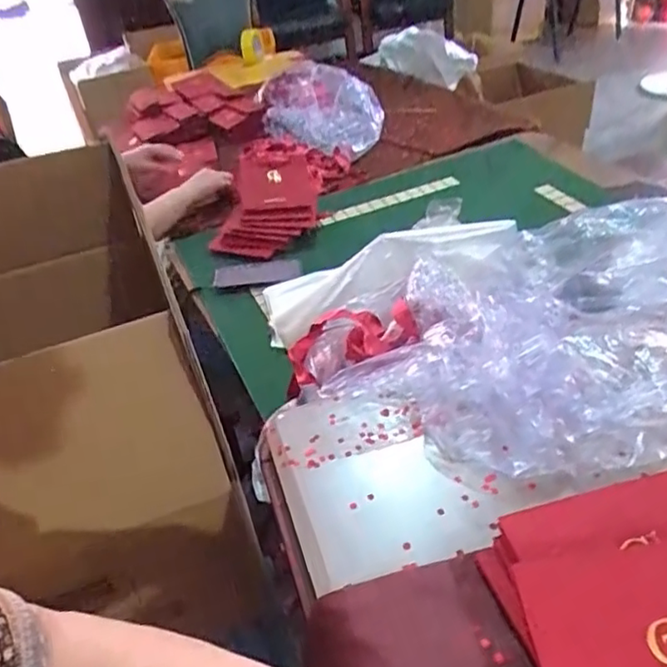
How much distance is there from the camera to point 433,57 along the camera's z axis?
213.1cm

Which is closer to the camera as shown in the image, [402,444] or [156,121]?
[402,444]

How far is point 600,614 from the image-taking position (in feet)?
1.05

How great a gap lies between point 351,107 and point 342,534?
4.280 feet

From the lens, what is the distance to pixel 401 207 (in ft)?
4.42

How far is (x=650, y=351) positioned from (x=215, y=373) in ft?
2.83

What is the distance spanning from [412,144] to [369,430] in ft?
4.09

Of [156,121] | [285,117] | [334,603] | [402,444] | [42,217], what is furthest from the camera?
[156,121]

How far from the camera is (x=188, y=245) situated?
56.75 inches

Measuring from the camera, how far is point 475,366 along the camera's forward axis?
0.50 meters

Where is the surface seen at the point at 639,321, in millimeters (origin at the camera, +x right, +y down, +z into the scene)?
(275, -11, 560)

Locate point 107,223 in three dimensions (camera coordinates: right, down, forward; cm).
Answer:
(-35.3, -17.2, 97.5)

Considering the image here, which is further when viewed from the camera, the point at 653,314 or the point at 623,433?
the point at 653,314

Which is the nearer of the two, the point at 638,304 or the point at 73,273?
the point at 638,304

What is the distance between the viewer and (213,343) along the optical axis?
3.935 ft

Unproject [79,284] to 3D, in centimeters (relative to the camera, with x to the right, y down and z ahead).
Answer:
(-44.2, -8.6, 108.5)

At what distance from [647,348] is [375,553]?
0.942 ft

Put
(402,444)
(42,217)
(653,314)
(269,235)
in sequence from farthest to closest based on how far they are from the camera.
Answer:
(269,235) > (42,217) > (653,314) > (402,444)

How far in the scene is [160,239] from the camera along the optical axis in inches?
58.43

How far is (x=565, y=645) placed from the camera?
1.007 ft

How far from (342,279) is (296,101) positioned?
0.90m

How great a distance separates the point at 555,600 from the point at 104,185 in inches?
32.03

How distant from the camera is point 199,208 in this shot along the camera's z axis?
1.46m
